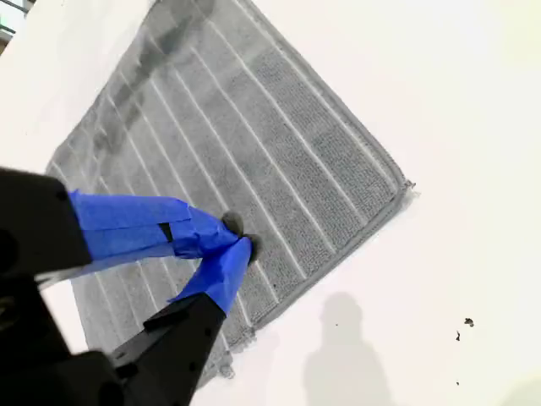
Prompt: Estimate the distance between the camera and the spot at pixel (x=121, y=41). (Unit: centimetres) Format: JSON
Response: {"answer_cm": 42.3}

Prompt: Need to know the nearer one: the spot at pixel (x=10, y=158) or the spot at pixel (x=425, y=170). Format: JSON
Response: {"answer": "spot at pixel (x=425, y=170)"}

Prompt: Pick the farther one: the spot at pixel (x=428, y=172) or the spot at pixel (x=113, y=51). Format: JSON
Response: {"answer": "spot at pixel (x=113, y=51)"}

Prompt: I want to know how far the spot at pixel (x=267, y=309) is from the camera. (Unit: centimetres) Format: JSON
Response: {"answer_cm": 24.3}

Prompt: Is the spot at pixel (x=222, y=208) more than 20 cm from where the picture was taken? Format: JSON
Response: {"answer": true}

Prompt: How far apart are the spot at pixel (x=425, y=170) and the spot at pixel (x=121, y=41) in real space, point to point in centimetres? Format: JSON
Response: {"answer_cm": 36.8}

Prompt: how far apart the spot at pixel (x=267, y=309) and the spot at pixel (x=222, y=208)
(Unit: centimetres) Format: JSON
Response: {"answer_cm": 8.2}

